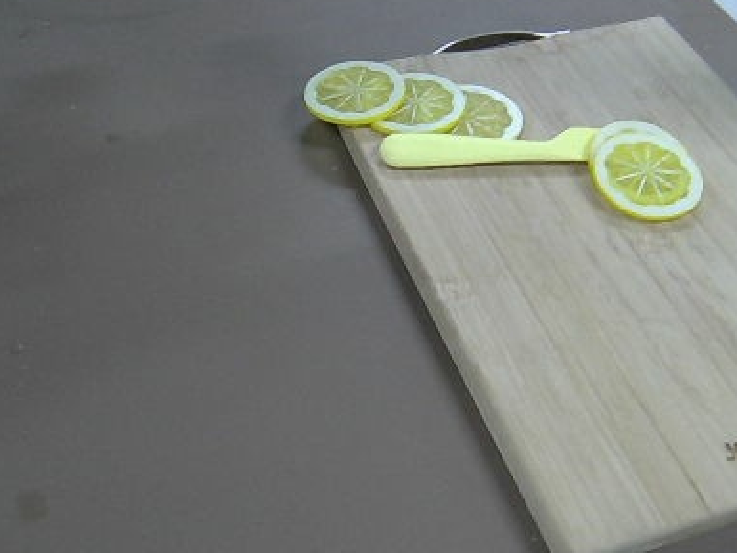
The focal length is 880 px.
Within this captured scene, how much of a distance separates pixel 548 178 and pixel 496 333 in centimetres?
11.6

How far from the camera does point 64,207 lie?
47.5 cm

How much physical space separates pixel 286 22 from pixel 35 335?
0.293m

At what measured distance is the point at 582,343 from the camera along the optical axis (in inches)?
16.15

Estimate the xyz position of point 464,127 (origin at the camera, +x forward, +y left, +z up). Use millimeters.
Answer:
(504, -54, 83)

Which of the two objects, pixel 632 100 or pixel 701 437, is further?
pixel 632 100

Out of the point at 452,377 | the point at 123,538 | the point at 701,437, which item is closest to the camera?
the point at 123,538

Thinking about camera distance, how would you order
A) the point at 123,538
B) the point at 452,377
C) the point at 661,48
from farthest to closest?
the point at 661,48 > the point at 452,377 > the point at 123,538

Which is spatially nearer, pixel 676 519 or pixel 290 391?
pixel 676 519

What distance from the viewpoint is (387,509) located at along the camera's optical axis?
1.197ft

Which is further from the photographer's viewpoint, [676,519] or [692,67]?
[692,67]

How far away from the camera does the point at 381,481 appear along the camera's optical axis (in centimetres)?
37.4

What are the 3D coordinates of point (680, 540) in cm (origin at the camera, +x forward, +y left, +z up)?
(36.3, -13.0, -11.0)

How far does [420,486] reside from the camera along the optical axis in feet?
1.226

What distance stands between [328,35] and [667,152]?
237mm

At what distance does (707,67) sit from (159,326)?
376 millimetres

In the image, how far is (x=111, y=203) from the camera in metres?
0.479

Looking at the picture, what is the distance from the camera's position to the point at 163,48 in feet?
1.894

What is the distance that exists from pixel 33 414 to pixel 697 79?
0.430 meters

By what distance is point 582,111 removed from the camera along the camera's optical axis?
1.732ft

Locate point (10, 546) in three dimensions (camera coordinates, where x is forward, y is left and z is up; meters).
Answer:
(0.344, 0.142, -0.107)

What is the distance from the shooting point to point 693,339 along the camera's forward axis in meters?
0.416

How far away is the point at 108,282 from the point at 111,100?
148 millimetres
